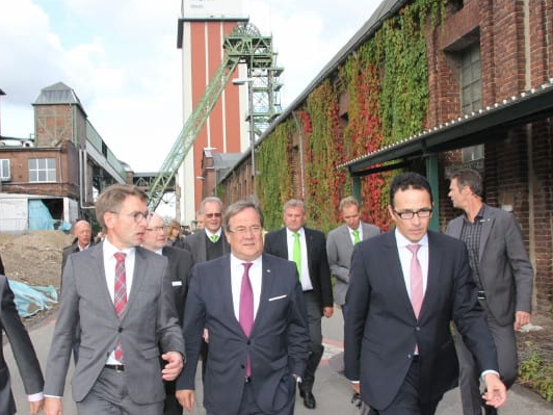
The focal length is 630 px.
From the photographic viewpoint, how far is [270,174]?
1092 inches

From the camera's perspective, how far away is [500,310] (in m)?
4.97

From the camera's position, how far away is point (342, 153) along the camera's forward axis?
18382mm

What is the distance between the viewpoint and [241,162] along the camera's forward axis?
39.8m

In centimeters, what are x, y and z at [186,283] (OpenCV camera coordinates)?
(-75, 63, 518)

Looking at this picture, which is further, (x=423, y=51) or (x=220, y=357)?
(x=423, y=51)

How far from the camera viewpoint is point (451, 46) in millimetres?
12719

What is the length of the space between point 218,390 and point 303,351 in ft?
1.83

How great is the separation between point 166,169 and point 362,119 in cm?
3403

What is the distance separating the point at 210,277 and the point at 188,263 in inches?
64.2

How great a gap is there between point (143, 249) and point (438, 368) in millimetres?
1766

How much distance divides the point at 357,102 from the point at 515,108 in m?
8.92

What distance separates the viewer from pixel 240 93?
69045 mm

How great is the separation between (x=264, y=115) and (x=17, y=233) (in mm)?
20058

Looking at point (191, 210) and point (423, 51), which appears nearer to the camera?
point (423, 51)

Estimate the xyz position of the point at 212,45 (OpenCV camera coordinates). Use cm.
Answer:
(-745, -1873, 7371)

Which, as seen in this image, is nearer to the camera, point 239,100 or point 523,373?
point 523,373

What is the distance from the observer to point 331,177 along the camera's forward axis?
62.8ft

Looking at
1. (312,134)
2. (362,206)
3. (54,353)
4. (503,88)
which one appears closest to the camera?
(54,353)

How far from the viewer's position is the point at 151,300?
3.43 m

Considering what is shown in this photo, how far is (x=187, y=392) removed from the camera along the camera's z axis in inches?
138

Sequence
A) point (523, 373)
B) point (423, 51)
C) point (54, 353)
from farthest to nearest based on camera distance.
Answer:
point (423, 51) > point (523, 373) > point (54, 353)

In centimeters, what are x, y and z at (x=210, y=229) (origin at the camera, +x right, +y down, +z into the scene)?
(-68, 22, 644)
